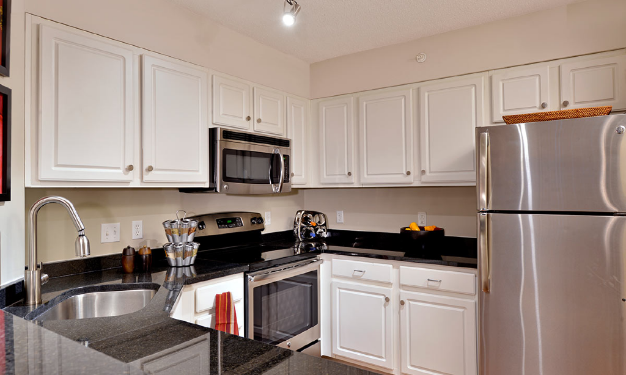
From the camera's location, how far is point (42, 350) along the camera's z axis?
1.94 ft

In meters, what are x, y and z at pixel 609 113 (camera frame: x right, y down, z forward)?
(1.66, -0.42, 2.19)

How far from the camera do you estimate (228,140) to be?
2.50m

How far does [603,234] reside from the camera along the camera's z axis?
1770 millimetres

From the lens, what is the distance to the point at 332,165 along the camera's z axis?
3209 millimetres

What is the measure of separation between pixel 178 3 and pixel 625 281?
267 centimetres

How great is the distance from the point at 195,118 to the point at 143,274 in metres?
0.94

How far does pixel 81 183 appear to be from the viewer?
1827mm

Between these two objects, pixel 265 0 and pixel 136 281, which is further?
pixel 265 0

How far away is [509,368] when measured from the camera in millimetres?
1970

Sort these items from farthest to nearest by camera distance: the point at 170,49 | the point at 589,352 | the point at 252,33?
the point at 252,33 → the point at 170,49 → the point at 589,352

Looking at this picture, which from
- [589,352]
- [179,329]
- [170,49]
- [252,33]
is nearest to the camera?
[179,329]

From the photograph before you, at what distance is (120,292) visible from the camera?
5.90ft

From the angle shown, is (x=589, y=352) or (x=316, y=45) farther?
(x=316, y=45)

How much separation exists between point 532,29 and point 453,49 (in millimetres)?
482

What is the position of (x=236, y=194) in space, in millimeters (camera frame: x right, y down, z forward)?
(-523, 48, 2668)

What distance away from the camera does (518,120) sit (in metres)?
2.14

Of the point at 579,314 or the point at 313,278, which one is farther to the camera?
the point at 313,278

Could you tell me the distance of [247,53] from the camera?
2.78 m

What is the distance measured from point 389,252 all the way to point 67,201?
6.23ft

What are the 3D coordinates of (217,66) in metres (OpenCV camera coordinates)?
(-0.62, -0.78, 2.53)

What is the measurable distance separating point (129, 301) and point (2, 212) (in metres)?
0.65

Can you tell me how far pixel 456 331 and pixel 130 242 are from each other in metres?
2.00
